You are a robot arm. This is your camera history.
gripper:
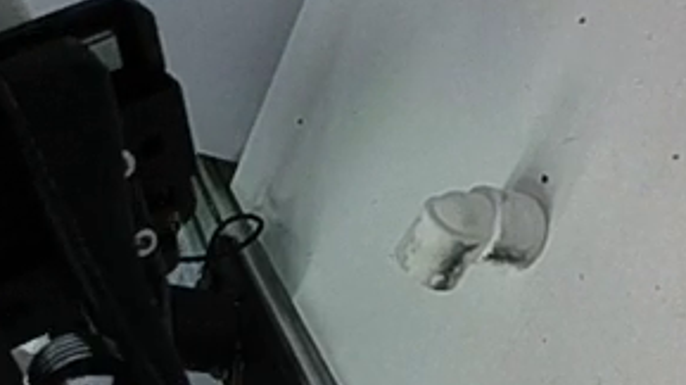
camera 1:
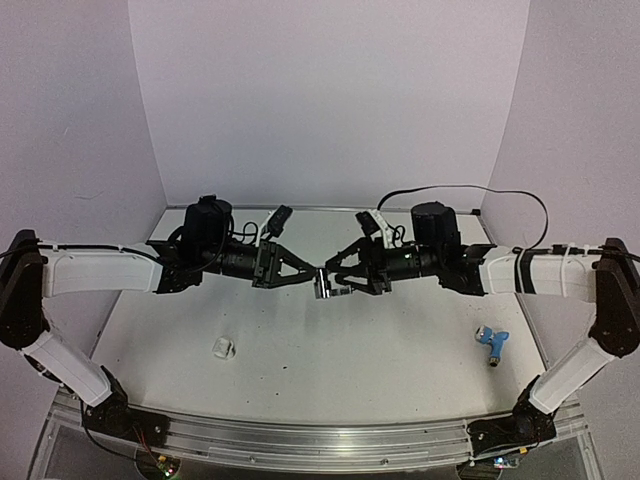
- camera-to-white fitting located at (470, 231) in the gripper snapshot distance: 358 millimetres
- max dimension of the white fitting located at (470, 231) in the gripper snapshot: 77 millimetres
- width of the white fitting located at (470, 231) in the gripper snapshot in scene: 36 millimetres
